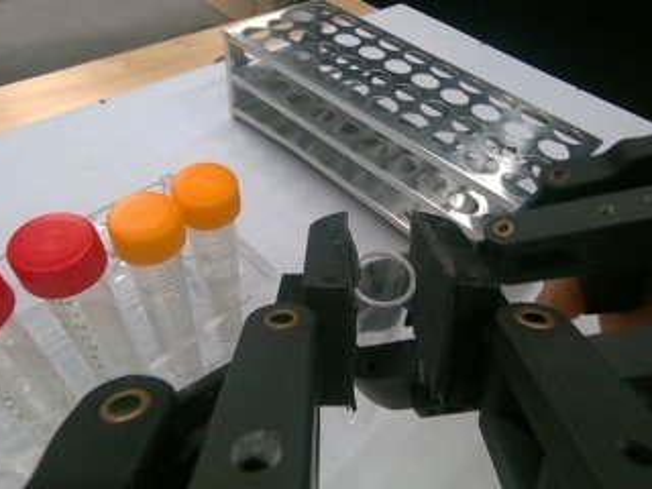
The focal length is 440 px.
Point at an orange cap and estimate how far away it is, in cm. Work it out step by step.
Position in the image: (206, 194)
Endpoints: (195, 165), (221, 228)
Size in the image = sqrt((221 - 195)^2 + (228 - 165)^2) = 68 px
True size: about 2.1 cm
Distance = focal length * true size / size in the image = 440 * 2.1 / 68 = 13.6 cm
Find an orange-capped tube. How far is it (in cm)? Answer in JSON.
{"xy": [143, 219], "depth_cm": 12.5}
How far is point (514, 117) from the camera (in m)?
0.275
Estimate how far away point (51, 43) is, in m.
1.732
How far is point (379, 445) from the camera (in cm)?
21.0
